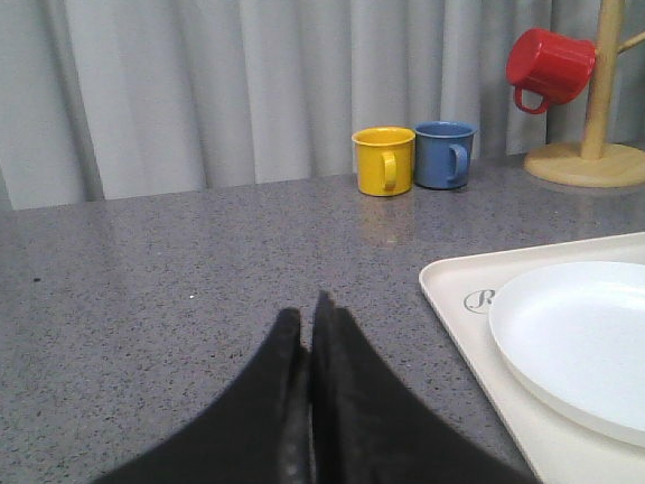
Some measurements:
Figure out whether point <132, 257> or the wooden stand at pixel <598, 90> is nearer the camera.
point <132, 257>
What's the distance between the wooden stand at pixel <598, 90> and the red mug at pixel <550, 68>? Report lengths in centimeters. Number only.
8.9
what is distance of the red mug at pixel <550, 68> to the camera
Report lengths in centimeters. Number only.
61.0
